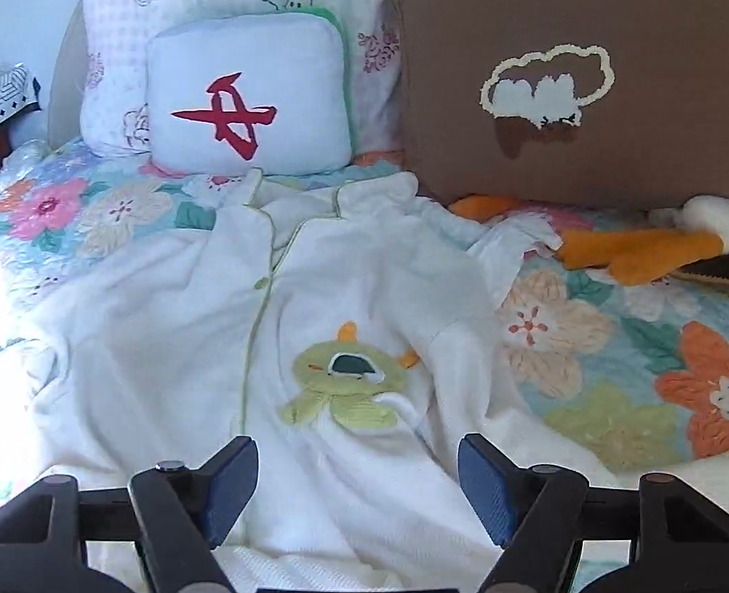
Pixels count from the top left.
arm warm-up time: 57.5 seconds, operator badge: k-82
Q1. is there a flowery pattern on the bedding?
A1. yes, the bedding is covered in colorful flowers.

Q2. Verify: the point at <24, 164> has smaller depth from the camera than the spot located at <675, 247>.
A2. No.

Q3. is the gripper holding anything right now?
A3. it doesn't look like it's gripping anything, the jaws are open over the white garment.

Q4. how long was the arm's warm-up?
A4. 57.5 seconds

Q5. Compute the depth of the white cushion located at <249, 99> in camera coordinates. Use millimetres. Digits only.
A5. 669

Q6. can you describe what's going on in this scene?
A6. a white garment with light green trim and a little green cartoon creature on the front is spread out on a floral bed. behind it are a white pillow with a red symbol, a patterned pillow and a big brown one. two black gripper jaws reach in from the bottom of the view.

